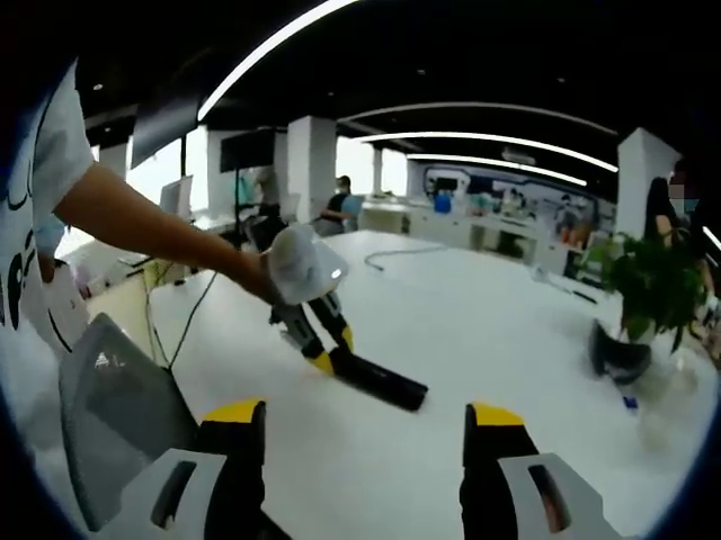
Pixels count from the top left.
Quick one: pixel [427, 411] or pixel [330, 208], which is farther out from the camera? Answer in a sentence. The more distant is pixel [330, 208].
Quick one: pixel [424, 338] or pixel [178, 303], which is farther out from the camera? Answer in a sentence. The more distant is pixel [178, 303].
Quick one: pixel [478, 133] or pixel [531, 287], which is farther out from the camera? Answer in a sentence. The more distant is pixel [478, 133].
